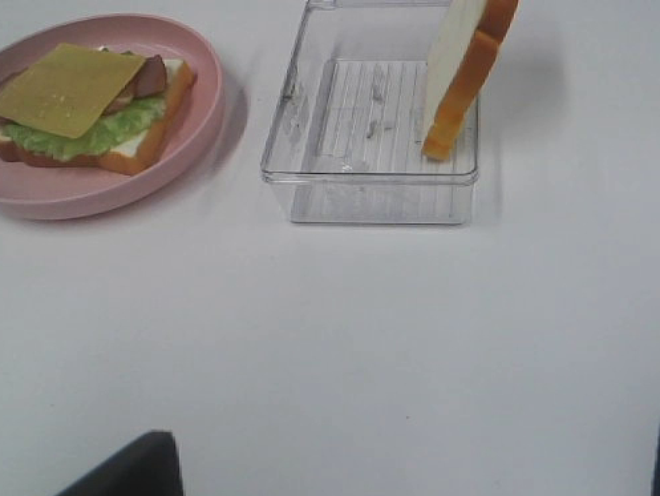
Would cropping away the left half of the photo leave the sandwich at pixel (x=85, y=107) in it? no
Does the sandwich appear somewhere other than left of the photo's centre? no
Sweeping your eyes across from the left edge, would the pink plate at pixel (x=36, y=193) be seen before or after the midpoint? before
